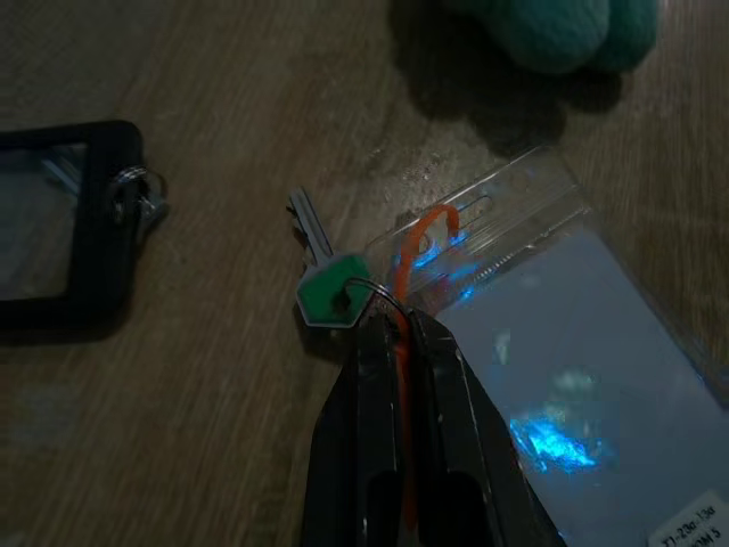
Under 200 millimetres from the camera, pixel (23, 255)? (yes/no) yes
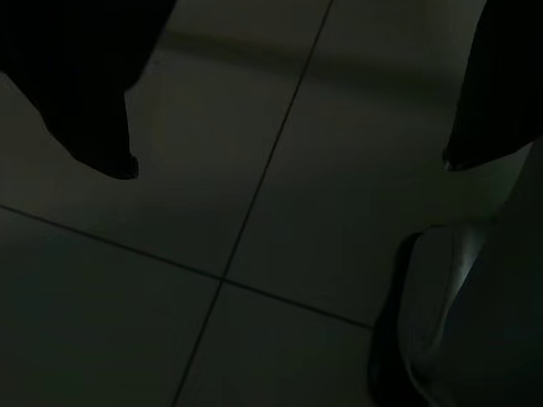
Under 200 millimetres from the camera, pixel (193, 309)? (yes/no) no
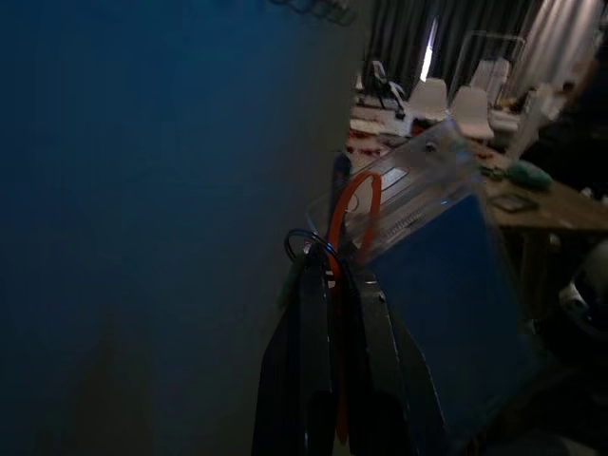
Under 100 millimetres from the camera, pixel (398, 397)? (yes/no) yes
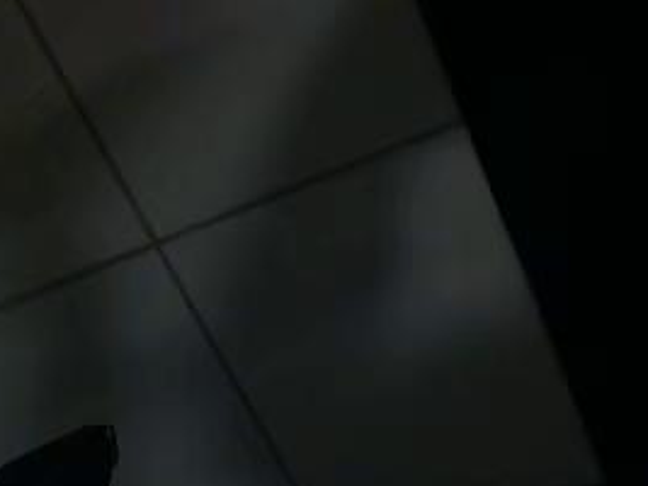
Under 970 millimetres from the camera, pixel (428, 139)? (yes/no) yes
